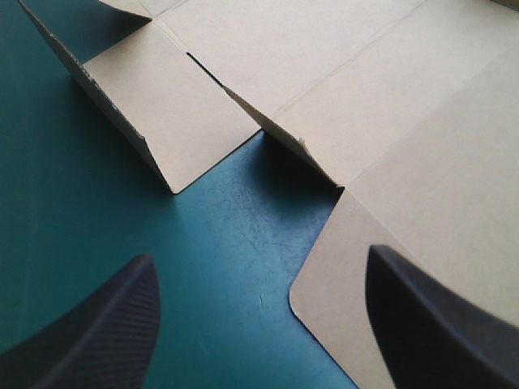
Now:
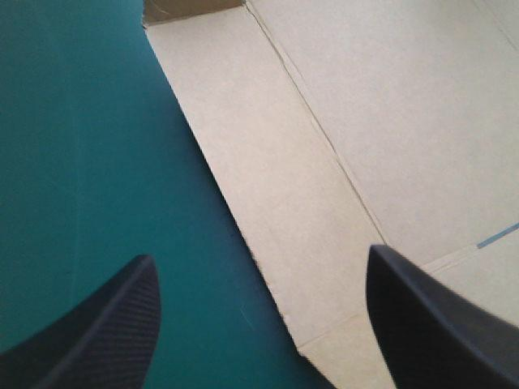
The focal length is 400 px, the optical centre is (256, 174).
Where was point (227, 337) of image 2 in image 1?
[184, 370]
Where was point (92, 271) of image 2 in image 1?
[44, 304]
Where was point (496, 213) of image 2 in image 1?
[443, 242]
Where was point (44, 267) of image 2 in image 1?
out of view
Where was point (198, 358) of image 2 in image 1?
out of view
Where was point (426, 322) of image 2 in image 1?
on the gripper
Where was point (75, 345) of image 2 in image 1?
on the gripper
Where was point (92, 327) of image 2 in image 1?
on the gripper
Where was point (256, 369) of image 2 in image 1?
out of view
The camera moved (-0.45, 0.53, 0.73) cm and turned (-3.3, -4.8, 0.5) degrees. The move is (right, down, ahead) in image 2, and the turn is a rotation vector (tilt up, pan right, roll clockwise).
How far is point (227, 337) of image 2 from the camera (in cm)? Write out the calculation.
Match in image 1: (184, 370)
Lens distortion: small
Corrected for the turn = (184, 370) rotated by (3.3, 4.8, -0.5) degrees = (221, 341)
Parallax in x = 221 - 227 = -6 px, too small to triangulate
Estimated depth ≈ 29.9 cm
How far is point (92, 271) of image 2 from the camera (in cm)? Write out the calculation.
Match in image 1: (44, 304)
Lens distortion: small
Corrected for the turn = (44, 304) rotated by (3.3, 4.8, -0.5) degrees = (89, 276)
Parallax in y = 276 - 271 = 5 px, too small to triangulate
Estimated depth ≈ 32.7 cm
